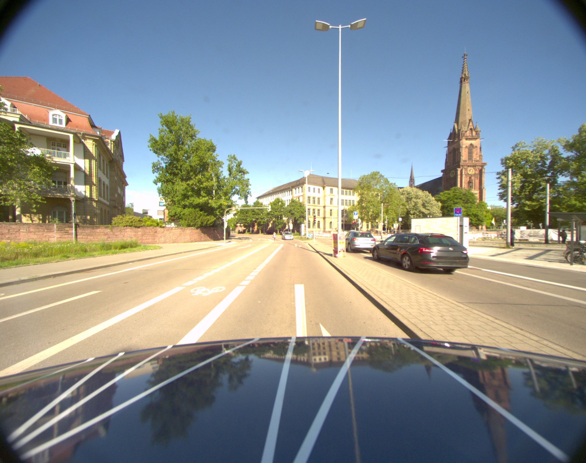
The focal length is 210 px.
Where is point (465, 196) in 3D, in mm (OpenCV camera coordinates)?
(64334, -13835, 77257)

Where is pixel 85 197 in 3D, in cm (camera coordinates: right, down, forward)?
(-2987, -522, 2941)

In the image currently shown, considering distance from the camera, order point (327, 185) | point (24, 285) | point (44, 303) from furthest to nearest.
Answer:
point (327, 185), point (24, 285), point (44, 303)

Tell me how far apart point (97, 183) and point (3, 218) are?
37.3 feet

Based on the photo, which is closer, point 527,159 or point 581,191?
point 581,191

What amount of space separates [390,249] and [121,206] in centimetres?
5834

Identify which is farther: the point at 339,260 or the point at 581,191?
the point at 581,191

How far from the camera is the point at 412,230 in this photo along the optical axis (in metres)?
19.9

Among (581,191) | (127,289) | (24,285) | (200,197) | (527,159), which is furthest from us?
(527,159)

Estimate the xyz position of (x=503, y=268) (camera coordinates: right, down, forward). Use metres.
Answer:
(9.58, 1.59, 9.41)

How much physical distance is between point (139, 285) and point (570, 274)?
16158mm

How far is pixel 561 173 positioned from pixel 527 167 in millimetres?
5852

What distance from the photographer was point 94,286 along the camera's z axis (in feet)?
22.9

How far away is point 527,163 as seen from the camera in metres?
41.7

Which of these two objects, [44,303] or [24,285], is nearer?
[44,303]

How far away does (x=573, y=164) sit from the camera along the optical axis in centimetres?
3456

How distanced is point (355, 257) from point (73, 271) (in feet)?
46.5

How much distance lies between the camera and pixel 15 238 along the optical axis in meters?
17.8

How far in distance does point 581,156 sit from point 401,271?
52919 millimetres

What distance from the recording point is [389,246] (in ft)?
29.9

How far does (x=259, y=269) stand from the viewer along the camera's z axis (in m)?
9.47

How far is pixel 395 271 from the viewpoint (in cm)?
856

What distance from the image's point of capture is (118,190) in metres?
43.3
